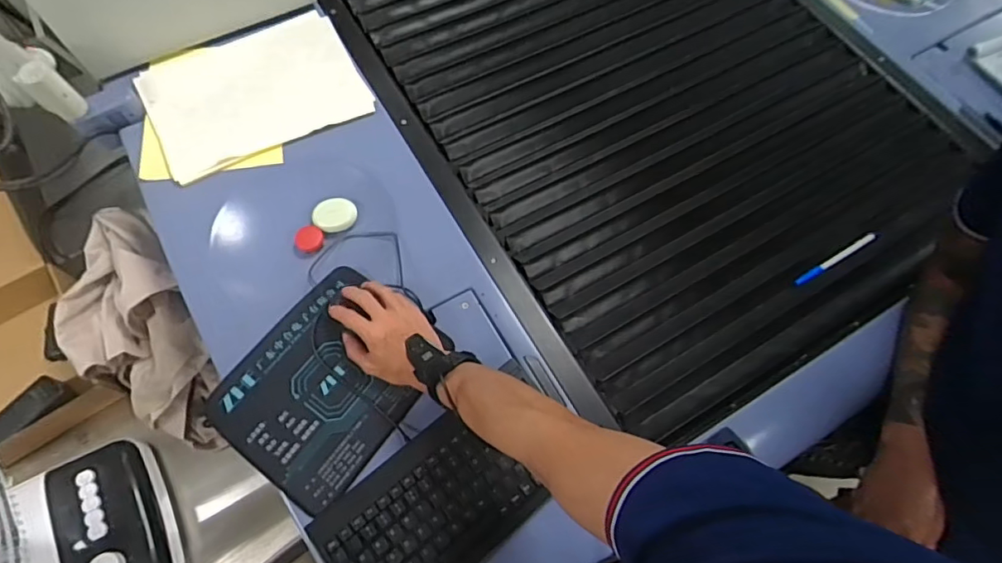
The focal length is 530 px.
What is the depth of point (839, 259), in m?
0.740
